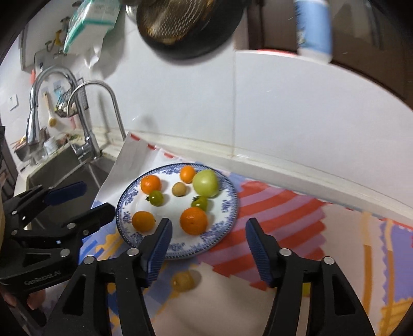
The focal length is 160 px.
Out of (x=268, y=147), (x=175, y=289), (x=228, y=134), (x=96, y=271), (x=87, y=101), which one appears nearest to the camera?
(x=96, y=271)

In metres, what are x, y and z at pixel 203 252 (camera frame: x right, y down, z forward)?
(-0.007, 0.104, 0.206)

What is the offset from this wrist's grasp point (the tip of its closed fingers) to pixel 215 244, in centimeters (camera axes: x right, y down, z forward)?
(0.7, 5.4, 7.4)

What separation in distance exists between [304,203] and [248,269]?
0.162 metres

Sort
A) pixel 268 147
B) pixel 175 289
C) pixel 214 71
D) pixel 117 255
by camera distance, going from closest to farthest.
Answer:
pixel 175 289
pixel 117 255
pixel 214 71
pixel 268 147

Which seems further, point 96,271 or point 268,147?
point 268,147

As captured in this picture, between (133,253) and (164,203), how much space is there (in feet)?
0.696

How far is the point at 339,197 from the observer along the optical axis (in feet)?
0.742

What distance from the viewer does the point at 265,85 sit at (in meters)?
0.210

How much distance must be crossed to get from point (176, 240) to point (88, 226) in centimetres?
14.3

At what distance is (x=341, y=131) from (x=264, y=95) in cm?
14.4

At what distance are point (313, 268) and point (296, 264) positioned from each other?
0.50 inches

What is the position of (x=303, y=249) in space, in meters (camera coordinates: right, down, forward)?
(0.143, 0.107, 0.191)

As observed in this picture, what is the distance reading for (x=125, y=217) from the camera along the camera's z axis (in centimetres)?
24.3

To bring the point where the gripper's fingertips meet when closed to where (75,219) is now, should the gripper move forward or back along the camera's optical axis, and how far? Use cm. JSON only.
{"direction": "back", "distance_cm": 4.6}

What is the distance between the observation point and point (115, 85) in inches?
14.20

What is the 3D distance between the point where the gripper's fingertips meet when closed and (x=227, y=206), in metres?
0.132

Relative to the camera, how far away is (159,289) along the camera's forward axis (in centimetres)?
16.1

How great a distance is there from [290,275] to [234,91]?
267mm

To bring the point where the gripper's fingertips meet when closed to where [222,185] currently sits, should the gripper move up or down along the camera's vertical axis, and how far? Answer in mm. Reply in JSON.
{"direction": "up", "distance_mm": 23}

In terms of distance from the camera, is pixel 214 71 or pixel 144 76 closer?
pixel 214 71

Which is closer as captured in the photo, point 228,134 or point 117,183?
point 228,134

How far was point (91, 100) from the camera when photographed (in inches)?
18.59

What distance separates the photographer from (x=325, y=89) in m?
0.162

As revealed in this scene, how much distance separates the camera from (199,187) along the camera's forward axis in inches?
10.48

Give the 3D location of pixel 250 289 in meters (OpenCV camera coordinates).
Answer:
(0.052, 0.139, 0.159)

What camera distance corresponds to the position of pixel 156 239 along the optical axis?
0.287 feet
